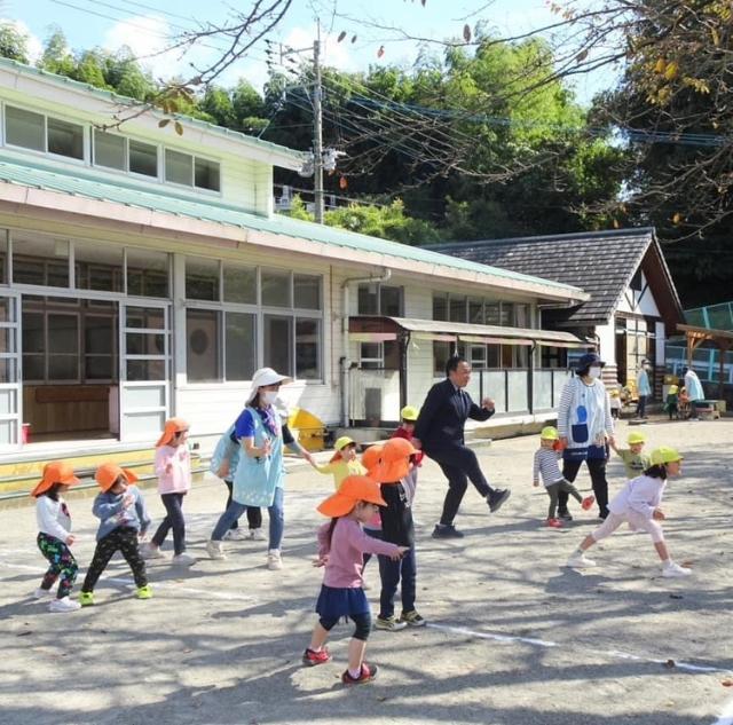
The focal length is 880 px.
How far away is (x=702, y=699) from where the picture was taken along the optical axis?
4.47 m

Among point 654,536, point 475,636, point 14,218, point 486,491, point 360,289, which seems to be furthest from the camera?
point 360,289

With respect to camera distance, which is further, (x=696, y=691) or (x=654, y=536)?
(x=654, y=536)

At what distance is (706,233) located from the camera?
36.9 meters

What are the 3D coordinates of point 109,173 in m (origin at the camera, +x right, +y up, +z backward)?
(-4.45, 3.27, -15.28)

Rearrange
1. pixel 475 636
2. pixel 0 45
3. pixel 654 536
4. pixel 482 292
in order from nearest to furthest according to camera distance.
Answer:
pixel 475 636 < pixel 654 536 < pixel 482 292 < pixel 0 45

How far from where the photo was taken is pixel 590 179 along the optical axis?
3925cm

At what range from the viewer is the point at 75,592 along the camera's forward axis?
676cm

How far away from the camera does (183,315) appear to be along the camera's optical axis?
47.0 feet

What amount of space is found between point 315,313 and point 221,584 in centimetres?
1058

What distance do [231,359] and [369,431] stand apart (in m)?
3.28

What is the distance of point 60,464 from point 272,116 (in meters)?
42.6

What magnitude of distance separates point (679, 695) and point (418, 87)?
17.8ft

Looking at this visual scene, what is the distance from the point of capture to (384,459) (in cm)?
551

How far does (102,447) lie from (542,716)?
9.88 m

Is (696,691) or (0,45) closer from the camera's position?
(696,691)

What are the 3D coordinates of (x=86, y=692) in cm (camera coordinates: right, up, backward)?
(-149, -175, -470)

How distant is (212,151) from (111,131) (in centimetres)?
266

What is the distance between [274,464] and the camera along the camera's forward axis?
762 centimetres

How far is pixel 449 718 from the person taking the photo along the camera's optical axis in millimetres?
4250

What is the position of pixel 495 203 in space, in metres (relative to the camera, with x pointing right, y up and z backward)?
(6.47, 7.99, -44.31)

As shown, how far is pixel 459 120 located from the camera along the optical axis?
24.9ft

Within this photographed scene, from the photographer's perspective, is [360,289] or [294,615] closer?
[294,615]
